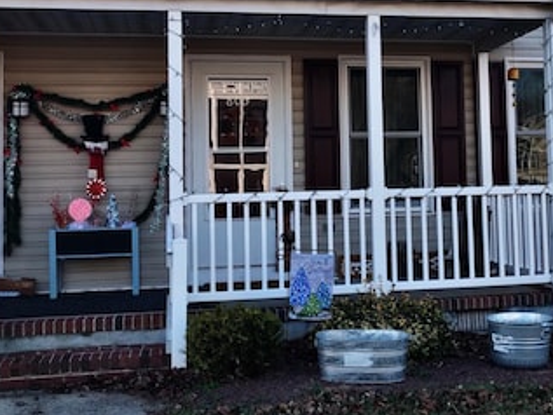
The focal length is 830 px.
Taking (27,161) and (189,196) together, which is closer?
(189,196)

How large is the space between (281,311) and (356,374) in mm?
1322

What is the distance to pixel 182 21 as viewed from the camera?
21.9ft

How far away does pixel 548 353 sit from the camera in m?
6.00

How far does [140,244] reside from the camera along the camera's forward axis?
819 centimetres

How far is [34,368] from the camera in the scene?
618 centimetres

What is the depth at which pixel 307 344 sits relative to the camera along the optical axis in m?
6.68

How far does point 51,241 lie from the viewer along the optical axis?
25.3ft

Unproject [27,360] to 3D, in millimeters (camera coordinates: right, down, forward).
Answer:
(-1755, 1073, 6248)

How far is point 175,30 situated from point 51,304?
2627 mm

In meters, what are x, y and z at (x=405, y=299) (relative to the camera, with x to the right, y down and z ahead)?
(1.02, 0.72, 6.49)

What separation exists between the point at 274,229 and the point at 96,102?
2.11 metres

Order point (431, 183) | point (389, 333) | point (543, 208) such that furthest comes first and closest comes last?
point (431, 183), point (543, 208), point (389, 333)

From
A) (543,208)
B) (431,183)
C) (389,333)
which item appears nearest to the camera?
(389,333)

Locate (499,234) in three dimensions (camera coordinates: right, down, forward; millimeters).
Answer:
(1949, 242, 7093)

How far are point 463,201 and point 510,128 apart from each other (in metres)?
1.13

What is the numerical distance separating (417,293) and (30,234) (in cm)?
368

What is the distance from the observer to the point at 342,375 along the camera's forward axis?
5.71 m

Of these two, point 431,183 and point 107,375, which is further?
point 431,183

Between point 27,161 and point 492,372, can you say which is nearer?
point 492,372

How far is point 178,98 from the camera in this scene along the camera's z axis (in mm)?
6490

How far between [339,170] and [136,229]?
2052 mm

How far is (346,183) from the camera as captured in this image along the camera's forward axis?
8.17m
